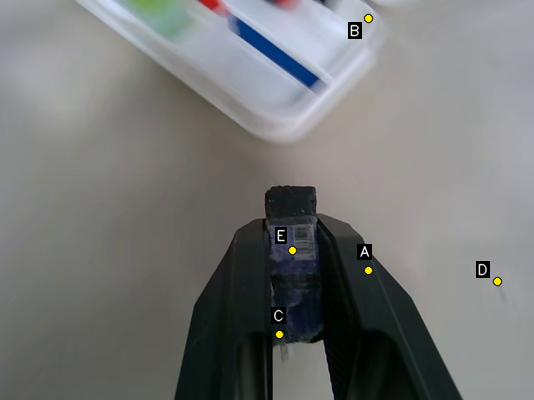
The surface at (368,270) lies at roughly 7 cm from the camera.
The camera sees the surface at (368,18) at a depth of 17 cm.
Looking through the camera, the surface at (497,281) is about 14 cm away.
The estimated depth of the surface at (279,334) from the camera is 7 cm.
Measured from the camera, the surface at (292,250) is 8 cm away.
